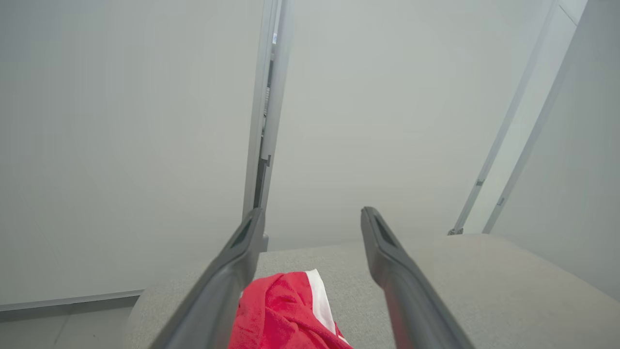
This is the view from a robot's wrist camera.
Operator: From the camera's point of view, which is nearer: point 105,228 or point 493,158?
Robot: point 105,228
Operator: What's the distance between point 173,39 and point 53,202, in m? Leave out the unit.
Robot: 0.460
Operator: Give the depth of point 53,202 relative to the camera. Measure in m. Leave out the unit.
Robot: 0.523
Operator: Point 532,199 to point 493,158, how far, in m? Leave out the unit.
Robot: 0.216
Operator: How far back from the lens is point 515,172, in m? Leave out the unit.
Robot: 1.001
